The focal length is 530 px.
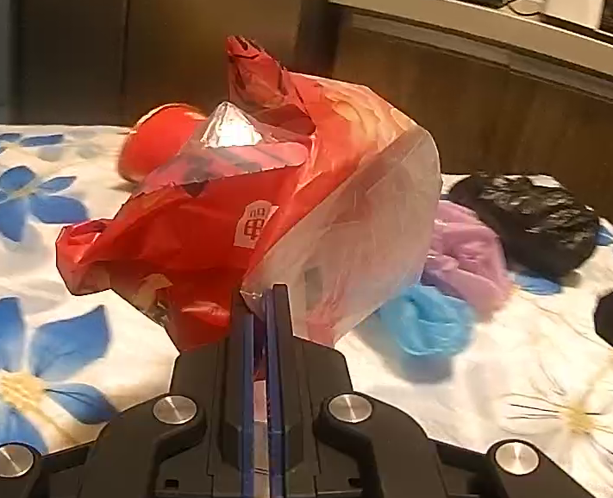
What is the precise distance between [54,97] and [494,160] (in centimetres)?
94.1

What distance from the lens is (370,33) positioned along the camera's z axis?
2.919ft

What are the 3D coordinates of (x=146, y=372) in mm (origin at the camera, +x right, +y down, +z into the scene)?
(-66, 54, 215)

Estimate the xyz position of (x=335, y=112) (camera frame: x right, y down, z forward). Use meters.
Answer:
(0.008, -0.034, 0.132)

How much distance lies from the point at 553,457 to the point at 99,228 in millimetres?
214

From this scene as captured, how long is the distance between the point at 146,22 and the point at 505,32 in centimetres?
64.8

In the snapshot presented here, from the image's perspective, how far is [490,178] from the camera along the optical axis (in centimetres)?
37.9

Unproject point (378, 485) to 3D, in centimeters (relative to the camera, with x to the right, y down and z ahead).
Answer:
(1.0, 3.2, 6.7)

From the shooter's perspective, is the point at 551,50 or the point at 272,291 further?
the point at 551,50

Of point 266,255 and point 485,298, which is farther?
point 485,298

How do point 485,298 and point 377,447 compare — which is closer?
point 377,447

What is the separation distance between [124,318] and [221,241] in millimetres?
148

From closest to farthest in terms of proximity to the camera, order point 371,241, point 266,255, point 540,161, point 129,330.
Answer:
point 266,255, point 371,241, point 129,330, point 540,161

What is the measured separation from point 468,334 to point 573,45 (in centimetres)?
71.4

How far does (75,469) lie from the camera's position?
0.07 m

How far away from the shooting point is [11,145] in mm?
405

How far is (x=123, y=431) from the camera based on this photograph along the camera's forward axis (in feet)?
0.24

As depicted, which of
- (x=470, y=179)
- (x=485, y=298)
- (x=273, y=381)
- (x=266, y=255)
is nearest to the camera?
(x=273, y=381)

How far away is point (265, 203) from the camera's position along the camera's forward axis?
0.380ft

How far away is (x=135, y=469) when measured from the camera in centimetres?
6.6

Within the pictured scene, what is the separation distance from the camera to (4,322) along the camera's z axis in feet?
0.70

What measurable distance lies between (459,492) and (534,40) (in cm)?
87.6

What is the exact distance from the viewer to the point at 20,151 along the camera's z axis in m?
0.39
